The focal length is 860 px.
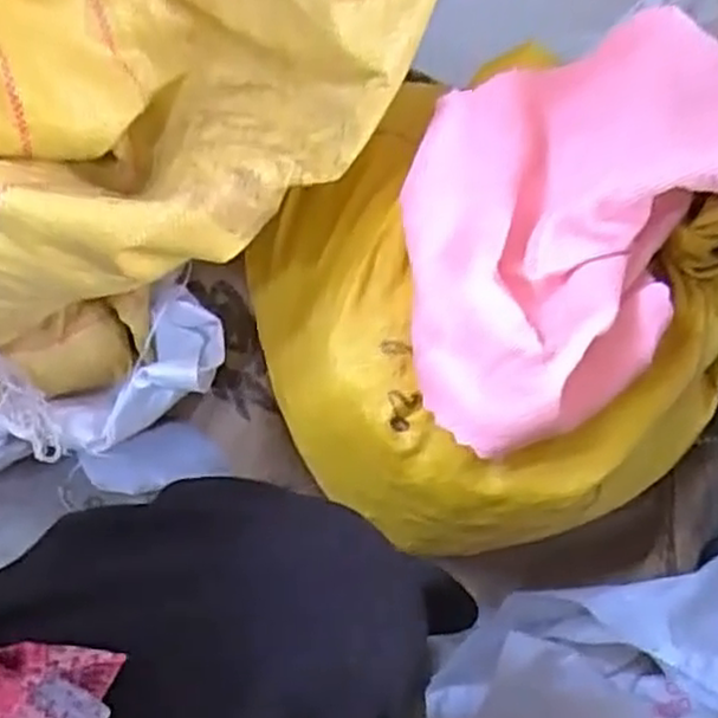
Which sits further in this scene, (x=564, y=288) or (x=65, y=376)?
(x=65, y=376)

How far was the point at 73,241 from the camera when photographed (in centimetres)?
40.4

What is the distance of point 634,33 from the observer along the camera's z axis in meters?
0.537

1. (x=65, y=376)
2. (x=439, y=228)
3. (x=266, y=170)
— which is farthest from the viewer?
(x=65, y=376)

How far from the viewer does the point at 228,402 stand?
57.3cm

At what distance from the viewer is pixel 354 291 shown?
49.0cm

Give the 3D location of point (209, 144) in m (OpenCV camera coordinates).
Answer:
(-0.076, -0.108, 0.435)

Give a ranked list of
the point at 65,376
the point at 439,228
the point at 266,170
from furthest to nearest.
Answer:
the point at 65,376
the point at 439,228
the point at 266,170

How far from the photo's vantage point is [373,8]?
1.528ft

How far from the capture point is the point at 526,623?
593 millimetres

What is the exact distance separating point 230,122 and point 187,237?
0.243 feet

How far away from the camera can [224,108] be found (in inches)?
18.28

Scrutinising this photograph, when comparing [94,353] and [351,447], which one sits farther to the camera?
[94,353]

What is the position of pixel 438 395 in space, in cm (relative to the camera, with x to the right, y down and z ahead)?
(4.0, 1.9, 44.5)

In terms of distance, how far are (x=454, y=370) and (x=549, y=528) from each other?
11.2cm

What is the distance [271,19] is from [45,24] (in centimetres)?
11.7

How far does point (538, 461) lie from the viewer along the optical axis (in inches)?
18.06

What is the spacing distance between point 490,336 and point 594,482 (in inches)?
3.73

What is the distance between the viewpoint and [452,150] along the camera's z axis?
49.6cm

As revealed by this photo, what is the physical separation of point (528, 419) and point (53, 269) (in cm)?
24.8

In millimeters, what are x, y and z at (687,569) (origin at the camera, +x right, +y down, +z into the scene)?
(196, 128, 530)
